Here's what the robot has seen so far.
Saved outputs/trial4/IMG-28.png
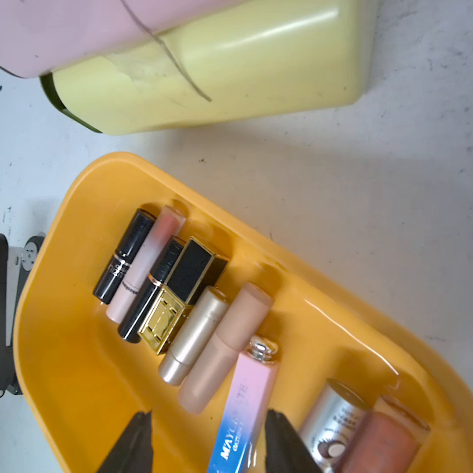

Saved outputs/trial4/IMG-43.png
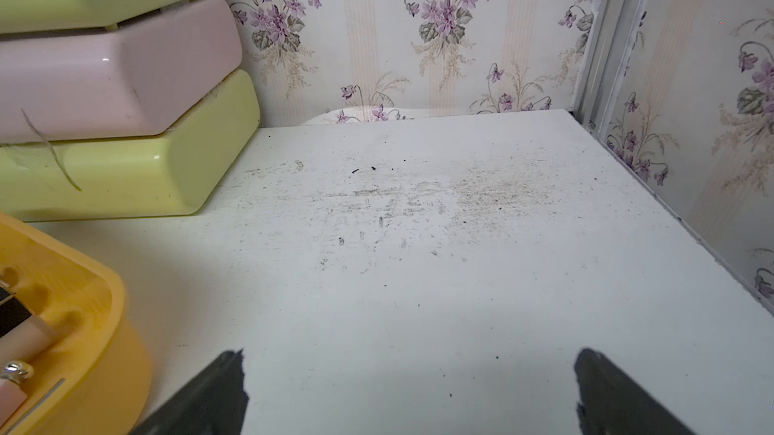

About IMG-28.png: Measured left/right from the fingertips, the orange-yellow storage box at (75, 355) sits 10 cm to the left.
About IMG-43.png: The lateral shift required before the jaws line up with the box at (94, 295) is 19 cm to the left.
